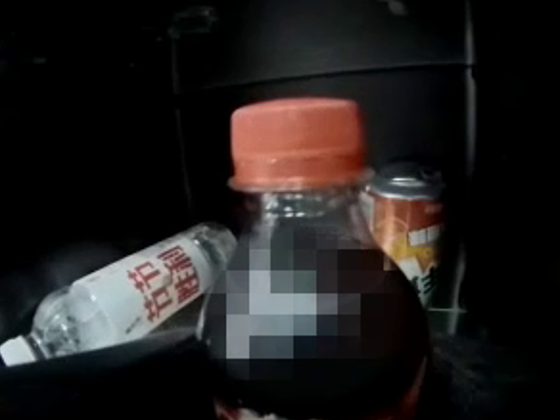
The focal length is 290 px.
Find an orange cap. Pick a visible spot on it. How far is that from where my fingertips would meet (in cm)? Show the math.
Where the fingertips would meet: pixel (296, 326), depth ≈ 10.7 cm
Orange cap: pixel (300, 144), depth ≈ 6.1 cm
Ahead = object depth - fingertip depth = 6.1 - 10.7 = -4.6 cm
Right of the fingertips ≈ 0.4 cm
Down from the fingertips ≈ -6.3 cm
Straight-line distance = √(ahead² + right² + down²) = √((-4.6)² + 0.4² + (-6.3)²) = 7.8 cm
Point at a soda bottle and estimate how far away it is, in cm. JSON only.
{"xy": [311, 342], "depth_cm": 6.1}
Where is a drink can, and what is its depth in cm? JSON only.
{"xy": [409, 217], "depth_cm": 20.7}
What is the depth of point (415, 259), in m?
0.213
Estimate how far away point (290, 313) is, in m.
0.063
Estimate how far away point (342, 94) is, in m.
0.248
